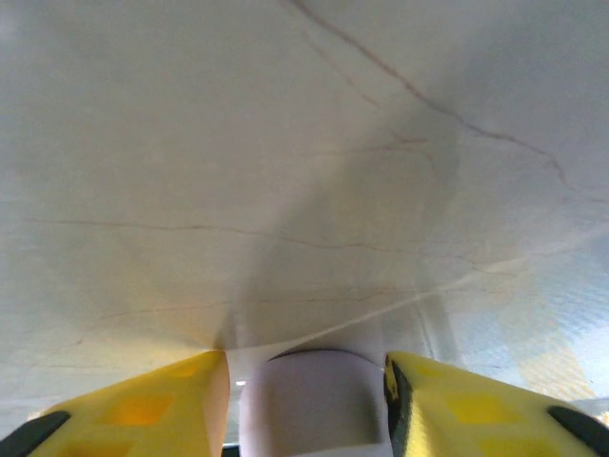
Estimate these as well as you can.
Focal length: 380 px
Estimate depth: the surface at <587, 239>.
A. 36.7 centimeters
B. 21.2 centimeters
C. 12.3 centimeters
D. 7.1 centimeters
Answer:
D. 7.1 centimeters
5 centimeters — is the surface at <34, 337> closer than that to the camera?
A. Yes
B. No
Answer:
B. No
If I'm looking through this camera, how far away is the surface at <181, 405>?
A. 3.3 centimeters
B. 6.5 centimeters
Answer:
B. 6.5 centimeters
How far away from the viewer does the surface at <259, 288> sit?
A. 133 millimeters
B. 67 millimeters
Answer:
B. 67 millimeters
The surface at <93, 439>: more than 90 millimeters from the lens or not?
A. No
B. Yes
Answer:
A. No
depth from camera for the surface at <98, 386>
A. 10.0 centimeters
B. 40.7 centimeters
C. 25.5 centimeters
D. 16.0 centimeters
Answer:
A. 10.0 centimeters
